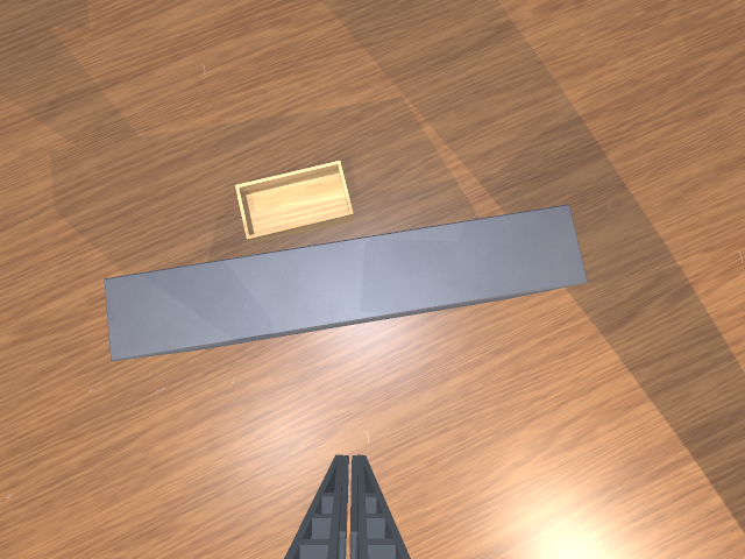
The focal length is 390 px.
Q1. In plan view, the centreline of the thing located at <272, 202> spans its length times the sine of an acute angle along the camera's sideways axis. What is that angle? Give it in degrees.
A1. around 74°

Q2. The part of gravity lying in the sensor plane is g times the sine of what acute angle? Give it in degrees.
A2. around 7°

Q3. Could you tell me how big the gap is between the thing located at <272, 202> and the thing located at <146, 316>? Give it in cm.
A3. around 3.4 cm

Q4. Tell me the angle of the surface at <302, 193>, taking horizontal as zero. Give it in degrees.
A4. around 0°

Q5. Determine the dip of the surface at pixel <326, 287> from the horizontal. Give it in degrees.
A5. around 0°

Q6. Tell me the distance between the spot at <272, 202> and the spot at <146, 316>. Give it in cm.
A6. around 15.0 cm

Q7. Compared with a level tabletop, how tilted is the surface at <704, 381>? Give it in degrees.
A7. around 0°

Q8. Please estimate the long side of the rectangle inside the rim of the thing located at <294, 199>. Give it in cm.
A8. around 7.8 cm

